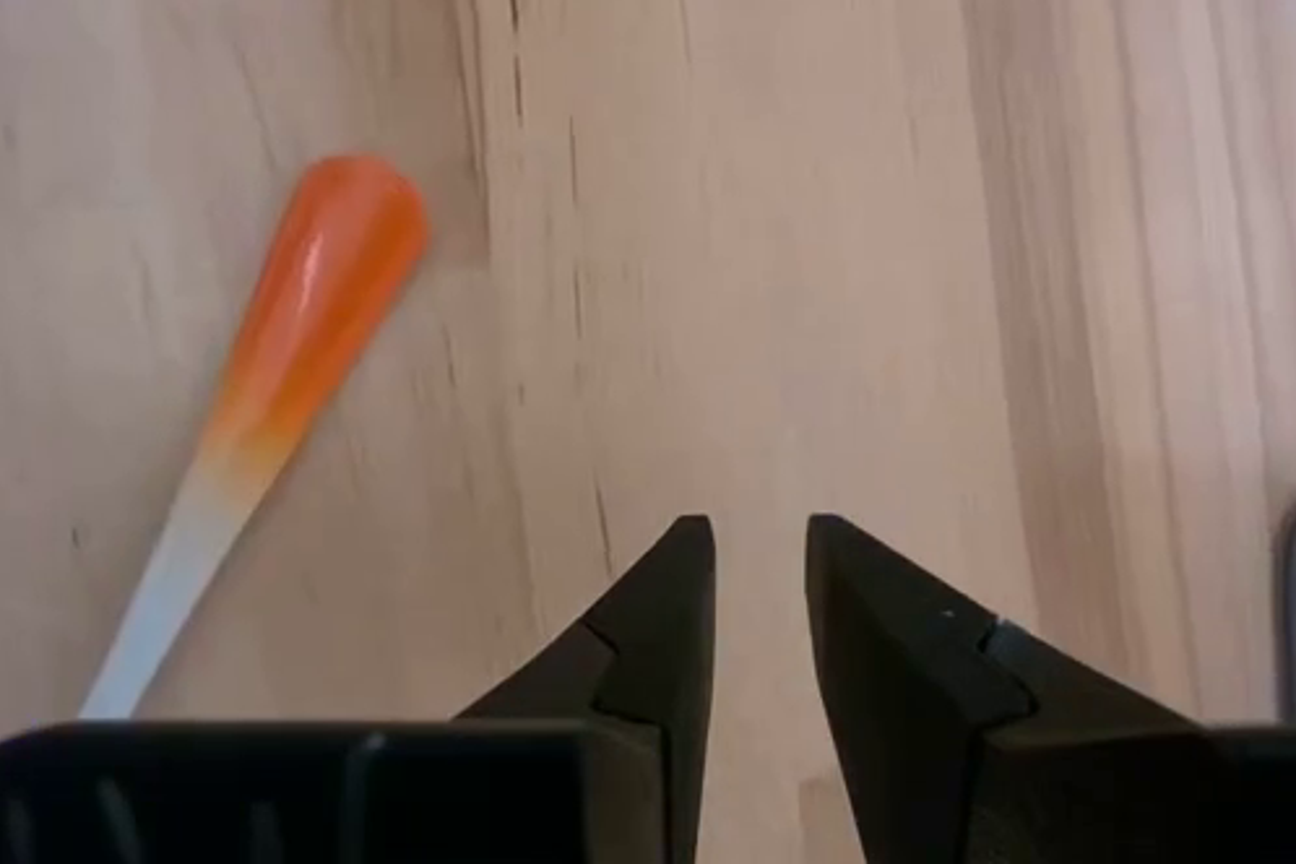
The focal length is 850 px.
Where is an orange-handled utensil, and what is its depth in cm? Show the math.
Position in the image: (313, 266)
Edge pixels: (158, 672), (384, 163)
Size in pixels = √((384 - 158)² + (672 - 163)²) = 557 px
Real size ≈ 8.3 cm
Distance from the camera = focal length × real size / size in pixels = 850 × 8.3 / 557 = 12.7 cm
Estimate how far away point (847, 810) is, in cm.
16.8
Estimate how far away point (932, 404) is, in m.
0.180
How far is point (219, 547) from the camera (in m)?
0.124
